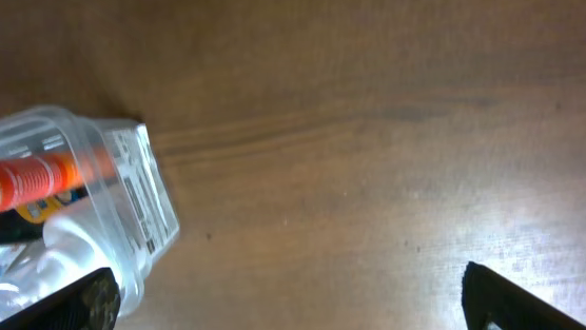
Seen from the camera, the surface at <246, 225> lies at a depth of 29.2 cm.
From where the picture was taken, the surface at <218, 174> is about 28.6 cm away.
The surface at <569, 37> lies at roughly 24.7 cm from the camera.
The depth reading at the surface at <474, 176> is 27.0 cm.
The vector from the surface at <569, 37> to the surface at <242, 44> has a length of 23.5 cm.
